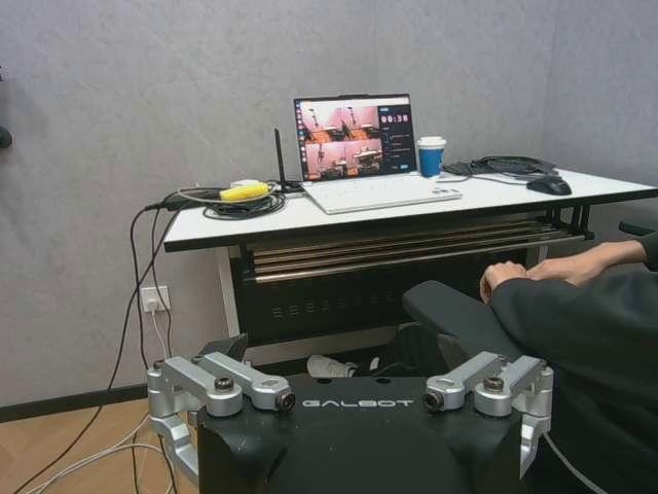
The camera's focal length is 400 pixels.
The distance from the camera to the desk @ (x=576, y=190) comes out to three feet.
Judging by eye, pixel (x=563, y=164) is five feet from the camera.
Looking through the camera, pixel (x=213, y=316) is about five feet away.
A straight line from pixel (x=166, y=331) to the desk @ (x=576, y=190) would be four feet long.
In the depth comparison of pixel (x=234, y=29) and pixel (x=559, y=110), the closer one is pixel (x=234, y=29).
Comparing how far pixel (x=298, y=103) and pixel (x=427, y=53) are from the camera, the nearer is pixel (x=298, y=103).
The vector from pixel (x=563, y=164) to pixel (x=298, y=103) has a length of three feet.
